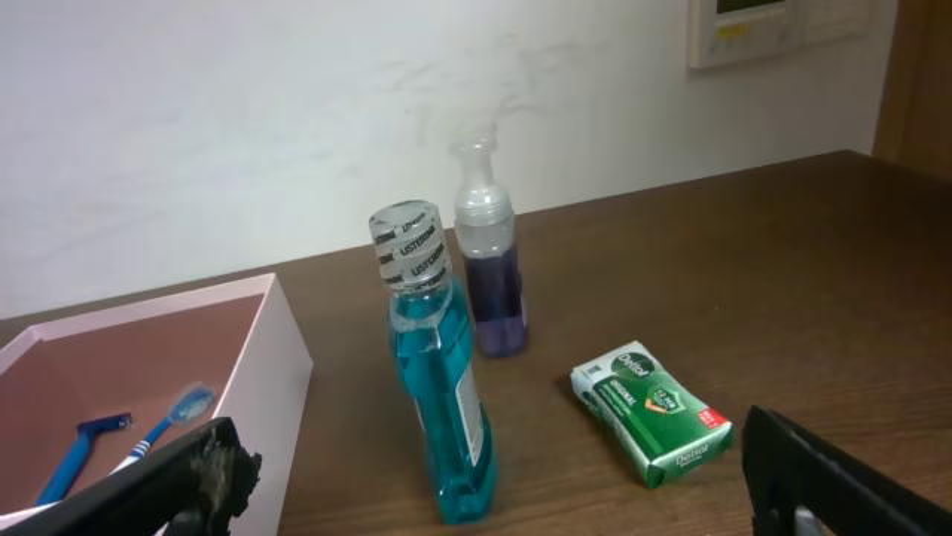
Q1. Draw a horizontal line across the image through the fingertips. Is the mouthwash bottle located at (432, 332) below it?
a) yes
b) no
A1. b

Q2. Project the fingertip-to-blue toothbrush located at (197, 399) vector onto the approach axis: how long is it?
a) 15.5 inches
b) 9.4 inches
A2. b

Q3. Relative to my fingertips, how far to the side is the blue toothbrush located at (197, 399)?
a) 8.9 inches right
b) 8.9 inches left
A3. b

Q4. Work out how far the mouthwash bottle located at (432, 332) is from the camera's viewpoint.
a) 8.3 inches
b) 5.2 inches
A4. a

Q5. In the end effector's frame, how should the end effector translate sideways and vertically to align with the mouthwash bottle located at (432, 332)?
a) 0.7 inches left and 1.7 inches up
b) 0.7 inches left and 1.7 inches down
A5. b

